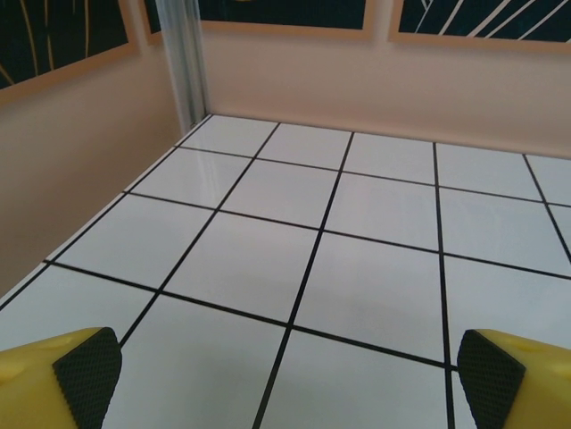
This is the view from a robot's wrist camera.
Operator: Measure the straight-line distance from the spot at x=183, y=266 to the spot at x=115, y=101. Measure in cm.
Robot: Straight line: 22.4 cm.
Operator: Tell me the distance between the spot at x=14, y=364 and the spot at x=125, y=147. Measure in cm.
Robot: About 37.1 cm, straight-line.
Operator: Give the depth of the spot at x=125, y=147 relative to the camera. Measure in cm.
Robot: Estimated at 40.1 cm.
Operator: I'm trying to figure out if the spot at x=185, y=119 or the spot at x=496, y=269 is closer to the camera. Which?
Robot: Going with the spot at x=496, y=269.
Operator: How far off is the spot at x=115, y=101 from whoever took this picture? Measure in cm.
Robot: Somewhere near 38.5 cm.
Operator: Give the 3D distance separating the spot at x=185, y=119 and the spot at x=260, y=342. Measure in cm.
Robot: Estimated: 37.6 cm.
